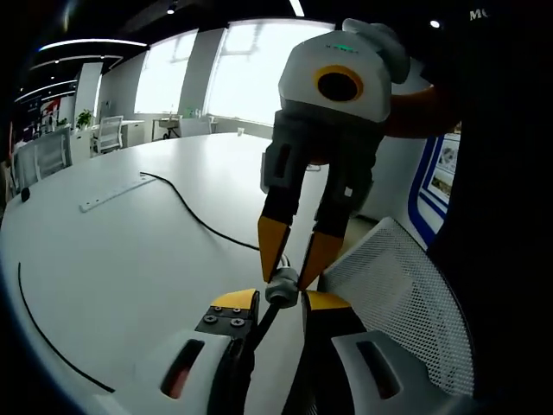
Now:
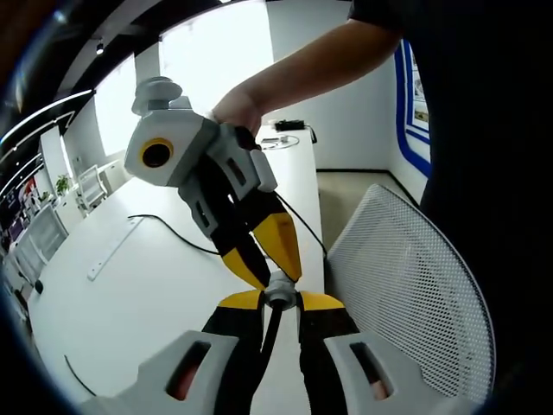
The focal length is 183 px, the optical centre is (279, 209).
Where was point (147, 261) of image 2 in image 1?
[147, 217]
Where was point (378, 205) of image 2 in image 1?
[388, 234]
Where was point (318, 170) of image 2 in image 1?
hidden
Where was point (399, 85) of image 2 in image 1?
[426, 150]
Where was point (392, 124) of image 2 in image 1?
[408, 184]
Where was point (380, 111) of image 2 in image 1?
[402, 168]
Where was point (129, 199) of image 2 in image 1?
[147, 157]
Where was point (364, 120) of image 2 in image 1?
[383, 172]
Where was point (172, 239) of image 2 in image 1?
[179, 207]
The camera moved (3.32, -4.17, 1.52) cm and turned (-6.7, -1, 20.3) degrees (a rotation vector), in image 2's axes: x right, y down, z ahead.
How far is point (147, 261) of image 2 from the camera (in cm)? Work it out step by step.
Match in image 1: (147, 217)
Lens distortion: too large to triangulate
Estimated depth ≈ 33.9 cm
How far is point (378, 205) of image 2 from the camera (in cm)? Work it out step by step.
Match in image 1: (388, 234)
Lens distortion: too large to triangulate
Estimated depth ≈ 22.3 cm
